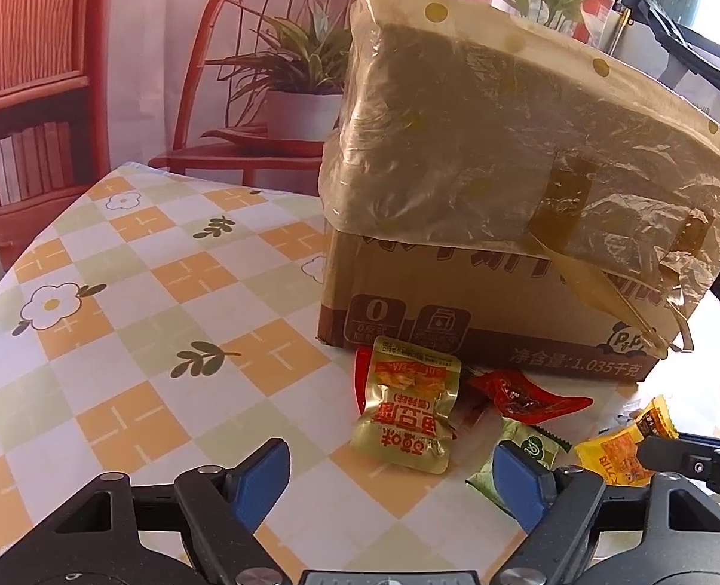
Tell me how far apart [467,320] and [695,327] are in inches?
15.21

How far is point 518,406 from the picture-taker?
0.28 meters

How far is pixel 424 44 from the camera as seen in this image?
0.19 metres

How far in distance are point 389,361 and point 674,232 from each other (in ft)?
0.69

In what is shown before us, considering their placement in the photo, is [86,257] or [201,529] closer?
[201,529]

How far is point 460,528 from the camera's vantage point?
0.711 feet

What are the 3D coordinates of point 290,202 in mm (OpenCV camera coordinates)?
(-76, -99, 482)

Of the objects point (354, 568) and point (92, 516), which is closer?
point (92, 516)

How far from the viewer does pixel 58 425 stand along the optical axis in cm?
21.8

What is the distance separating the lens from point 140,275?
1.117 ft

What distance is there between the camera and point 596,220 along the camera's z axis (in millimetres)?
240

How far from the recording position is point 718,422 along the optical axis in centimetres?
31.4

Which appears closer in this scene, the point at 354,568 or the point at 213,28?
the point at 354,568

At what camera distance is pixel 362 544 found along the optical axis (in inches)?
7.99

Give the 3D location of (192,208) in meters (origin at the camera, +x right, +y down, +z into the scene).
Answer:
(-0.174, -0.090, 0.437)

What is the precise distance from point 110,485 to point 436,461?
7.68 inches

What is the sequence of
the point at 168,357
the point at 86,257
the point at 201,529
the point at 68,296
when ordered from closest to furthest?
the point at 201,529, the point at 168,357, the point at 68,296, the point at 86,257

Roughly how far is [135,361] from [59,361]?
5.9cm

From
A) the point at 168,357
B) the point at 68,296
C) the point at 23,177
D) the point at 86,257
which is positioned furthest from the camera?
the point at 23,177

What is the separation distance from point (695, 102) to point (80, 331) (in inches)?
65.90

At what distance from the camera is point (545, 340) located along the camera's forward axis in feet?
1.00

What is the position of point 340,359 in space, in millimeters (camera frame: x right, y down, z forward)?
(-13, 46, 306)

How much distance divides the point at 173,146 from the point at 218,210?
0.27m
